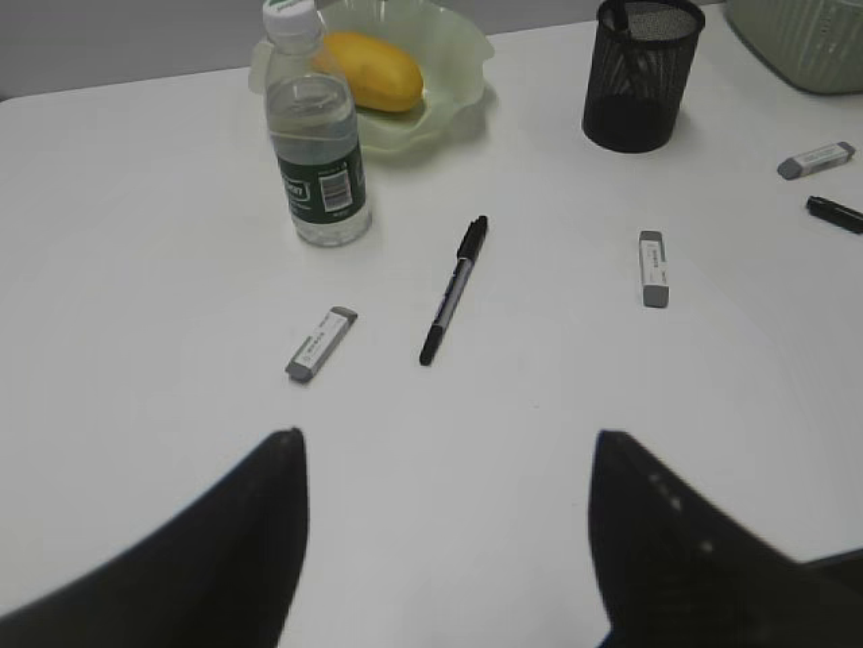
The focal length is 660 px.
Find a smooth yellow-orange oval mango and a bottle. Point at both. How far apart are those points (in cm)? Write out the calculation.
Smooth yellow-orange oval mango: pixel (384, 80), depth ≈ 57.1 cm
Bottle: pixel (306, 93), depth ≈ 41.5 cm
Difference in the image plane ≈ 7.1 cm
Depth difference = 57.1 - 41.5 = 15.6 cm
Distance = √(difference in the image plane² + depth difference²) = √(7.1² + 15.6²) = 17.1 cm
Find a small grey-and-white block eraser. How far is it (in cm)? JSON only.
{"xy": [651, 249], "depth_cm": 47.1}
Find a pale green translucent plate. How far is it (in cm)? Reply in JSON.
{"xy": [451, 50], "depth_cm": 62.0}
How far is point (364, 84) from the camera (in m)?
0.577
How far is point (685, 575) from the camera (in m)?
0.079
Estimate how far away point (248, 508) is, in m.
0.090
